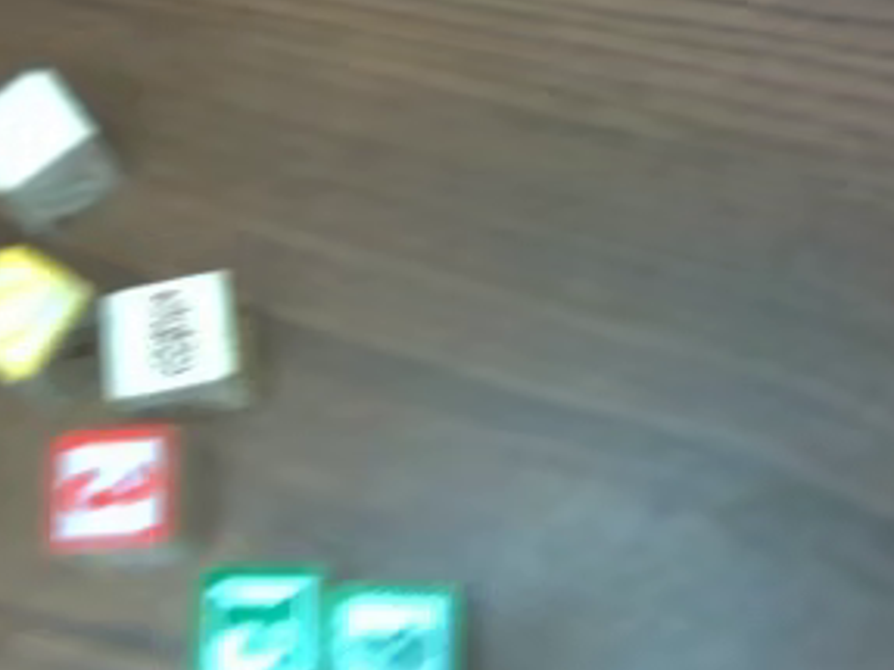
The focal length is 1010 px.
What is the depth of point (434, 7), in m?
0.314
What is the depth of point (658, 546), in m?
0.253
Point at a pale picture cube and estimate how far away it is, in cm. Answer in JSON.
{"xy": [26, 141], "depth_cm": 28.6}
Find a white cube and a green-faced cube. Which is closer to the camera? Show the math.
White cube: at (172, 328), depth: about 26.0 cm
Green-faced cube: at (394, 624), depth: about 22.7 cm
Compare the depths: 22.7 < 26.0
Closer to the camera: green-faced cube
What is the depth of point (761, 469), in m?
0.254
